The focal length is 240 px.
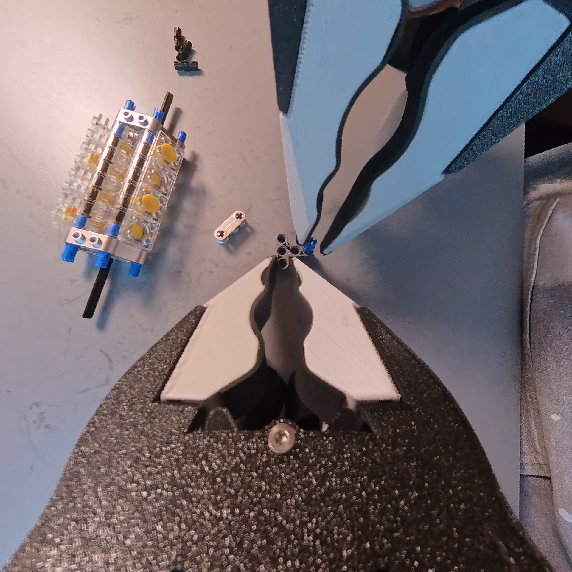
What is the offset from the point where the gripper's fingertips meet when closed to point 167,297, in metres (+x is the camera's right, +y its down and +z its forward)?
(-0.071, 0.021, -0.008)

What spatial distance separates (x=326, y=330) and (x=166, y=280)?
0.108m

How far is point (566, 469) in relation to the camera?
0.122 meters

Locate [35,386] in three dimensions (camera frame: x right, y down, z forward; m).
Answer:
(-0.134, 0.054, 0.129)

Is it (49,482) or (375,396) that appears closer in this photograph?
(375,396)

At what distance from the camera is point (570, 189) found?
188mm

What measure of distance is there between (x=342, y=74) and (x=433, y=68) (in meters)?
0.026

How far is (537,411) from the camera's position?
0.148 m

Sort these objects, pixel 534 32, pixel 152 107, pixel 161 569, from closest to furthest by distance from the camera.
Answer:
1. pixel 161 569
2. pixel 534 32
3. pixel 152 107

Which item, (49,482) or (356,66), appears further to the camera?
(49,482)

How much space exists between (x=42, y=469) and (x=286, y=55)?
21.1 centimetres

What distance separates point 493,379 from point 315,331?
0.500 ft

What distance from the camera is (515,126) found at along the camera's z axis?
7.7cm

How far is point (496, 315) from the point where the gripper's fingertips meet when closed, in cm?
15.0

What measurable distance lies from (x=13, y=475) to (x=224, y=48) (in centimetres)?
29.3

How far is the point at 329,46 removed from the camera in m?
0.069

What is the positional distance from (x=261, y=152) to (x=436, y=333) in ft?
0.561

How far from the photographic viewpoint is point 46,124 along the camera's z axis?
15.3 centimetres

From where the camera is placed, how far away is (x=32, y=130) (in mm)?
152

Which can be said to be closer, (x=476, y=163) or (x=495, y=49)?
(x=495, y=49)

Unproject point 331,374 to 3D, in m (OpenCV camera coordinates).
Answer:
(0.013, 0.026, 0.070)

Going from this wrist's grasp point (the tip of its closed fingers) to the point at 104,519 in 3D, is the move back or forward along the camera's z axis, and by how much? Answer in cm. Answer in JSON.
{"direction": "back", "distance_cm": 11.2}

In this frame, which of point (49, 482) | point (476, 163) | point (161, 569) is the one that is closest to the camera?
point (161, 569)

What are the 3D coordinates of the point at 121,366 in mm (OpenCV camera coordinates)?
(-93, 45, 135)

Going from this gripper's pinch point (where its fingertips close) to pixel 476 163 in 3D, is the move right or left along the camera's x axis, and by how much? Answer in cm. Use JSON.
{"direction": "right", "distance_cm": 14.7}

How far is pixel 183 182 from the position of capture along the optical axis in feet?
0.518

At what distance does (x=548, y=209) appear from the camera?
0.168 meters
